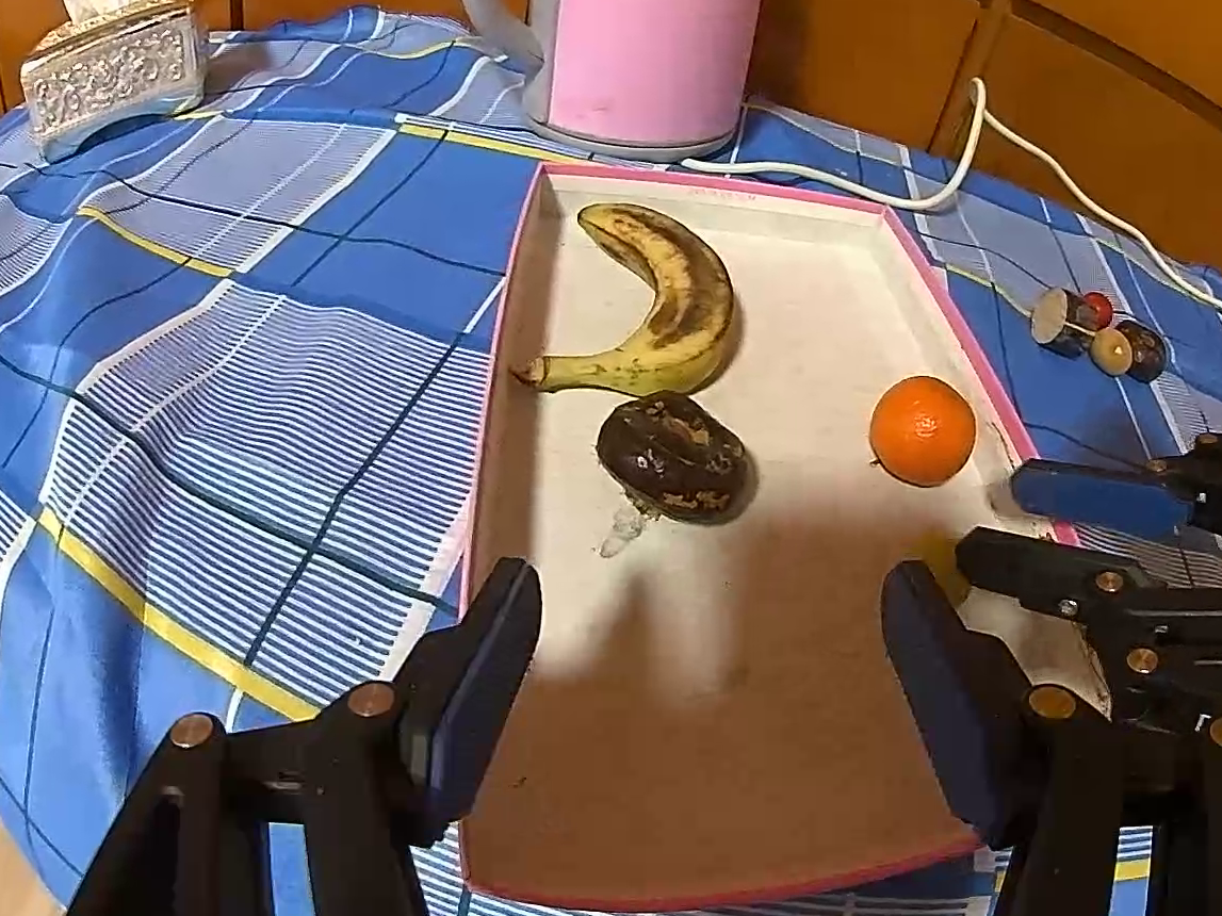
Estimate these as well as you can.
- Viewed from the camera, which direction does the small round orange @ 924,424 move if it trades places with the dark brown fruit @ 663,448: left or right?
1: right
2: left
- 2
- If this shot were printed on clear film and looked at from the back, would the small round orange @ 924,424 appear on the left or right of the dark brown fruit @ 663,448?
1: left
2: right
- 1
